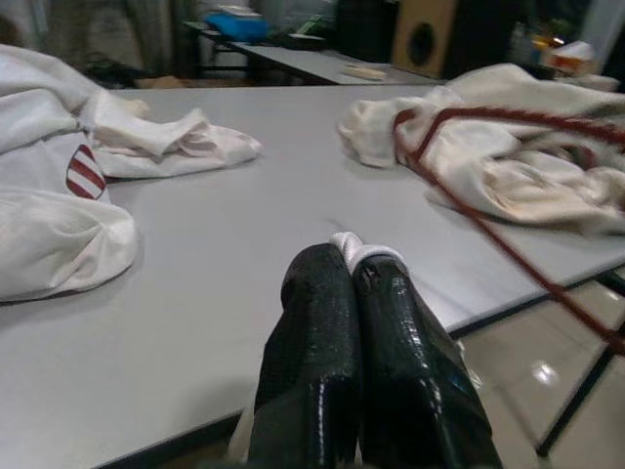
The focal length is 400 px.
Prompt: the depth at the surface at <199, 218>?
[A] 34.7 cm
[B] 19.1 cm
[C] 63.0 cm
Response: [A]

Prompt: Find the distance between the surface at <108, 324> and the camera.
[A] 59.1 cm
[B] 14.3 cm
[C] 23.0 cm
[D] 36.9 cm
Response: [C]

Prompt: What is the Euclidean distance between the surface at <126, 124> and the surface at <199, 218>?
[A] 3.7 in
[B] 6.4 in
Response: [B]

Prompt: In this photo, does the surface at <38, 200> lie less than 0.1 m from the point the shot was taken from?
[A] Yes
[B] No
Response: [B]

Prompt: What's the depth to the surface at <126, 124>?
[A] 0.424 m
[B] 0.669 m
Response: [A]

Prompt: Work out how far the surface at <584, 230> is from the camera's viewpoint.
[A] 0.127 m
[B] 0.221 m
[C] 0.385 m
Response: [C]

